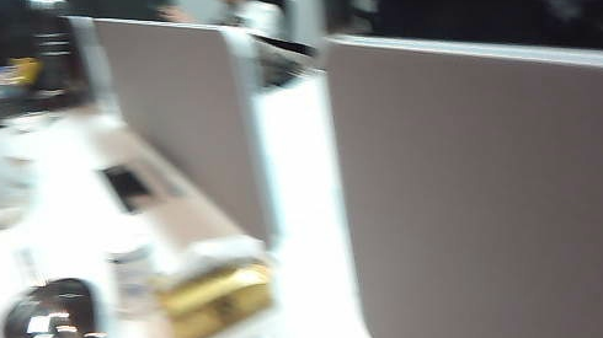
Q1. what depth is the gold tissue box at
Report lengths in m. Tell me briefly.
A1. The camera is 0.656 metres from the gold tissue box.

Q2. Jaw opening for the gold tissue box in m? Tell me briefly.
A2. Just about 0.067 metres.

